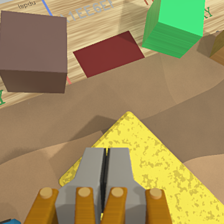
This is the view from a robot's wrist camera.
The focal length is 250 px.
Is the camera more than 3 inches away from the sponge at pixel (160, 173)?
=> Yes.
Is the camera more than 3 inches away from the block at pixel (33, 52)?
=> Yes.
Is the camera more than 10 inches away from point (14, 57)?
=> No.
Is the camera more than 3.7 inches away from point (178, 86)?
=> Yes.
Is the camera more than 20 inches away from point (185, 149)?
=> No.
